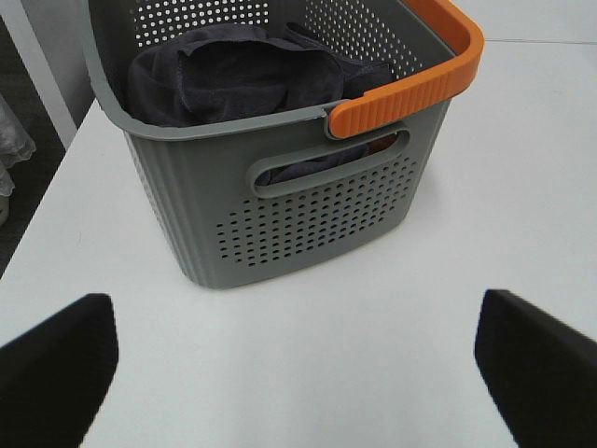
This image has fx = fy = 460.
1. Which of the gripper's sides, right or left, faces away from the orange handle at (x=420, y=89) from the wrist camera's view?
left
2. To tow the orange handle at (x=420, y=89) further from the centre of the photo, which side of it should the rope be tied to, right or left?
right
